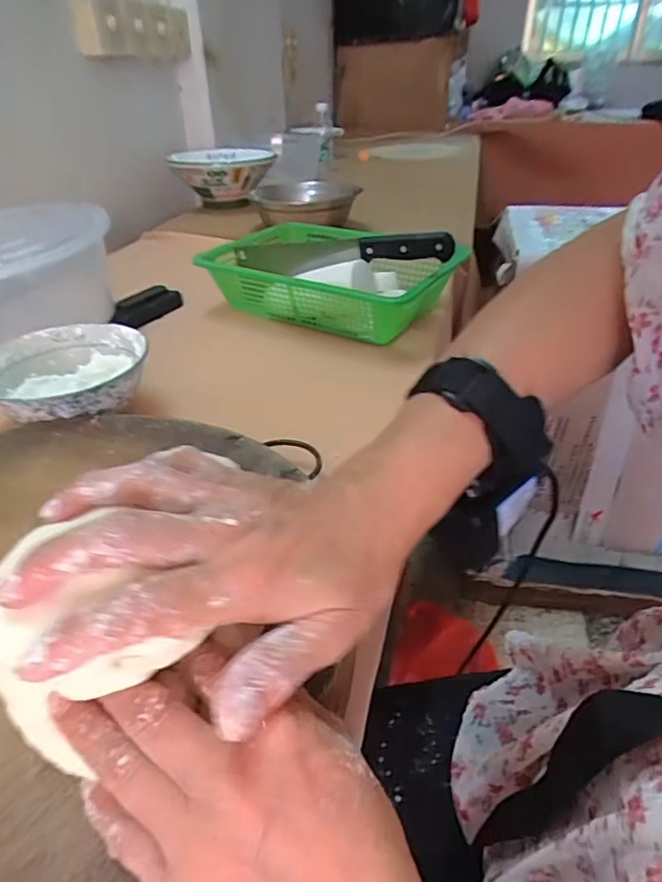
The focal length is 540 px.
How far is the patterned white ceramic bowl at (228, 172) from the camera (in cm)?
116.0
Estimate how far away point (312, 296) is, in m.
0.669
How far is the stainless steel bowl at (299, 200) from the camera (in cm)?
97.7
